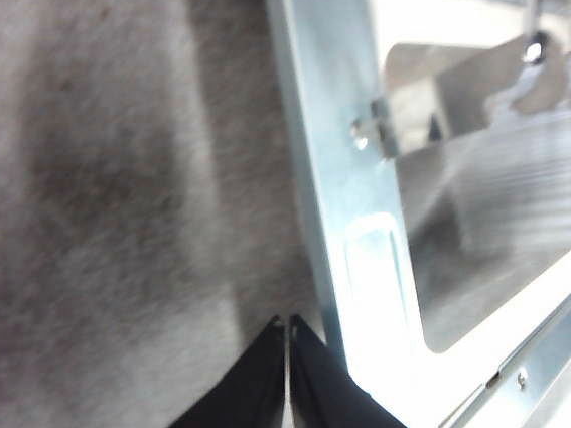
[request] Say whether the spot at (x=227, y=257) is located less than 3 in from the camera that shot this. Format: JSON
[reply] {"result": false}
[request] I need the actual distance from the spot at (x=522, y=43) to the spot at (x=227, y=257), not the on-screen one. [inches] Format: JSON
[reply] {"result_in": 4.5}
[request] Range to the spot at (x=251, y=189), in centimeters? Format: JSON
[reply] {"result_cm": 15.0}
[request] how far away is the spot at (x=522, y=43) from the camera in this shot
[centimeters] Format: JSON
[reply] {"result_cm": 14.4}
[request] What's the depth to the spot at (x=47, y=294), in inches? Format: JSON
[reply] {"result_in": 4.4}
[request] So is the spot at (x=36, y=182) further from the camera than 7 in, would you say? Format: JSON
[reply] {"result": false}
